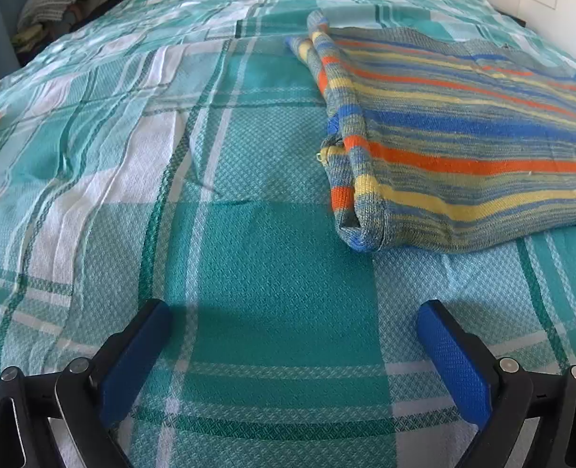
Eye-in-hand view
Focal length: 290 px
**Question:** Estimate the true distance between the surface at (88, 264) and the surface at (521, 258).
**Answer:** 0.183 metres

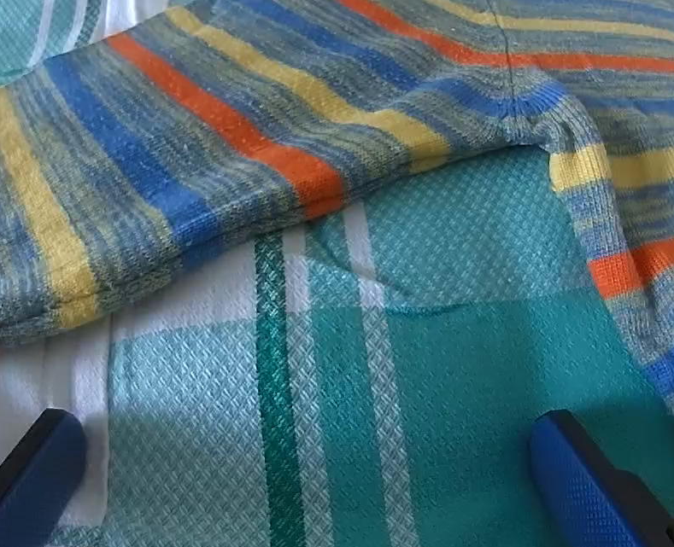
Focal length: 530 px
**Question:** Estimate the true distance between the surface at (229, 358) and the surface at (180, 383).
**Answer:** 0.011 metres

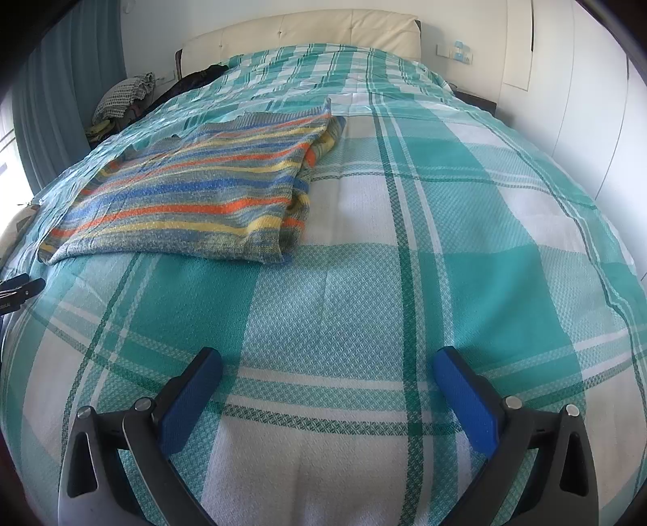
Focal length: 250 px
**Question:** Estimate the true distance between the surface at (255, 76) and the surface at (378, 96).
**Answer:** 0.975 metres

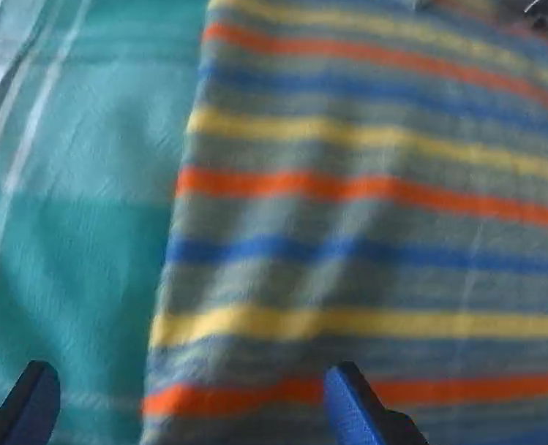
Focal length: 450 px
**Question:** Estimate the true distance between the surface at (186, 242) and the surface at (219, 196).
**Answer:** 0.021 metres

